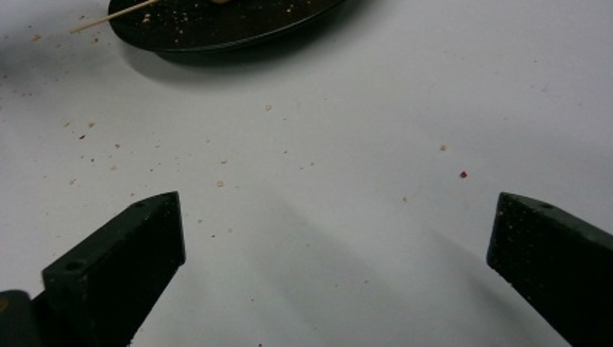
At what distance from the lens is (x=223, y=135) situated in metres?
0.167

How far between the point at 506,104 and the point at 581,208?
0.056 metres

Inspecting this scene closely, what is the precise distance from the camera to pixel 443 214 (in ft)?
0.397

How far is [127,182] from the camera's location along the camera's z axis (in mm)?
160

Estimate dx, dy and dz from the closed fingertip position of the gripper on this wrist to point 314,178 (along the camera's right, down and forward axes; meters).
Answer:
(-0.005, -0.004, 0.029)

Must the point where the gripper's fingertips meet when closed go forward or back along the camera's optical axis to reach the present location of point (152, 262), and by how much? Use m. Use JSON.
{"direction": "back", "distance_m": 0.040}

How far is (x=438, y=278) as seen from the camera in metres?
0.108

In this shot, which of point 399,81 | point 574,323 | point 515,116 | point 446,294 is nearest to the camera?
point 574,323

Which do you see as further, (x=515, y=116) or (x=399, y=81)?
(x=399, y=81)

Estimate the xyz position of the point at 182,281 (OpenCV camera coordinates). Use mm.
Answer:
(-49, 43, 125)

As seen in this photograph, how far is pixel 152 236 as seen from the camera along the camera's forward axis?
0.073 m

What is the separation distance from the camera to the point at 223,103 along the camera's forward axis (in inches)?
7.18

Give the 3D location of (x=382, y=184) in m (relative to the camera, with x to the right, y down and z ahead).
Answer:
(0.032, 0.005, 0.133)

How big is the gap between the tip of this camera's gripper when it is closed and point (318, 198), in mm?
23

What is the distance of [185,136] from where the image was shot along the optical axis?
0.172 meters

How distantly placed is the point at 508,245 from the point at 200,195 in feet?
0.401

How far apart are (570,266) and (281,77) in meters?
0.160

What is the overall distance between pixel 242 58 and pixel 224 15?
0.136 feet

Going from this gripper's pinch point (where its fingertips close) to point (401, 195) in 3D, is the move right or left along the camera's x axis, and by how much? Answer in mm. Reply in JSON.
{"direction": "right", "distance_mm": 30}

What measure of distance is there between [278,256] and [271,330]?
0.026m

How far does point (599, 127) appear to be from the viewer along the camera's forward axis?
0.426ft

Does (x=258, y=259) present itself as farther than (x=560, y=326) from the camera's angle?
Yes

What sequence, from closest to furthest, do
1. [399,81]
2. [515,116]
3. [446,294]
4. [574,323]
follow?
[574,323] < [446,294] < [515,116] < [399,81]

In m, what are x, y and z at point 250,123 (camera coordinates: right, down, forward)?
(-0.030, -0.027, 0.169)

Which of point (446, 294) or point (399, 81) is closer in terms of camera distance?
point (446, 294)

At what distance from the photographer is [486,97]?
0.492ft

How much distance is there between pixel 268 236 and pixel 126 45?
20.9 centimetres
